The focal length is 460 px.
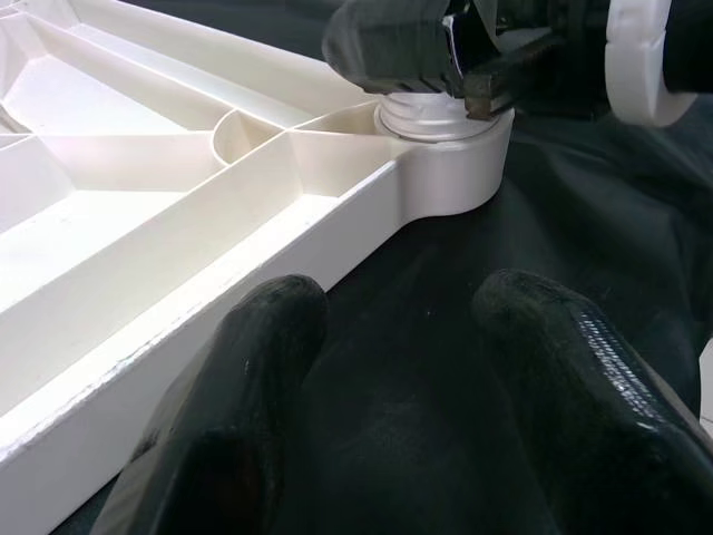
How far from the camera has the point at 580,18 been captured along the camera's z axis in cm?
10.2

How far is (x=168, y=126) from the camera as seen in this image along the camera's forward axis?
0.755 ft

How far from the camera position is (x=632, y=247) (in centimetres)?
16.1

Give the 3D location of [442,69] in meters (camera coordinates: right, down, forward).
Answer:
(0.021, -0.049, 0.115)

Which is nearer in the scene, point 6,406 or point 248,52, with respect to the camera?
point 6,406

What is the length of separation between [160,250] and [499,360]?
0.346ft

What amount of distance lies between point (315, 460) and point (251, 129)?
126 millimetres

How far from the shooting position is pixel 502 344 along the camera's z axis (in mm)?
87

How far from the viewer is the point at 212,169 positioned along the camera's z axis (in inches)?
7.03

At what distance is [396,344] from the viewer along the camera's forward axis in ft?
0.481

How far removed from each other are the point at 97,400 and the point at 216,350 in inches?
1.87

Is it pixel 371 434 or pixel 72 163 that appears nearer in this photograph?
pixel 371 434

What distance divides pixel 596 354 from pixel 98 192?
206 mm

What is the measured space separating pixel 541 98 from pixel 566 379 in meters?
0.083

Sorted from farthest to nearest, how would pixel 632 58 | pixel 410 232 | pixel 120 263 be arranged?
pixel 410 232
pixel 120 263
pixel 632 58

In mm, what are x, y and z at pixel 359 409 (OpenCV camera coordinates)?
(0, 42, 134)

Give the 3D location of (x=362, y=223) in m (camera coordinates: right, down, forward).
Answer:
(0.001, -0.014, 0.148)

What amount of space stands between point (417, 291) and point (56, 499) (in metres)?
0.114

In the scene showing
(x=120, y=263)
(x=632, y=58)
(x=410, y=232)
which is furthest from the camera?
(x=410, y=232)

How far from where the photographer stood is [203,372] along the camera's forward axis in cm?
6.3

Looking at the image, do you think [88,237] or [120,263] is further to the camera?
[88,237]

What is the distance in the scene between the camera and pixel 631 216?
167 mm

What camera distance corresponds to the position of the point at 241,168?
152 millimetres
